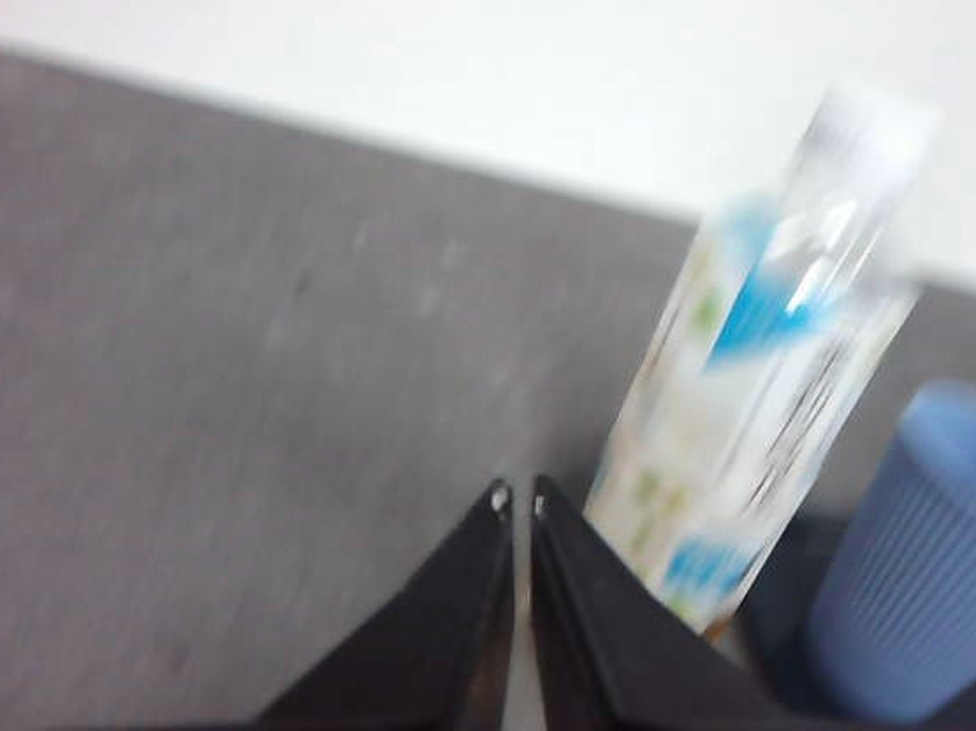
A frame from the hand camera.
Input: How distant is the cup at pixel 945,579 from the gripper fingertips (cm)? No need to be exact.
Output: about 23 cm
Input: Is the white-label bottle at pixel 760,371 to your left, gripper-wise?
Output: no
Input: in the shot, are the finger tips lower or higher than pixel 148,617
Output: higher
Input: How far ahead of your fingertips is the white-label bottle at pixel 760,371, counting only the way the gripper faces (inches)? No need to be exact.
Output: about 4 in
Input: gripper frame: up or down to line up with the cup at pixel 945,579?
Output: down
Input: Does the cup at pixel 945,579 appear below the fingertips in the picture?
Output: yes
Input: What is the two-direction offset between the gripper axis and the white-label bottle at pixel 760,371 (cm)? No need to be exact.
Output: 6 cm to the right, then 2 cm down
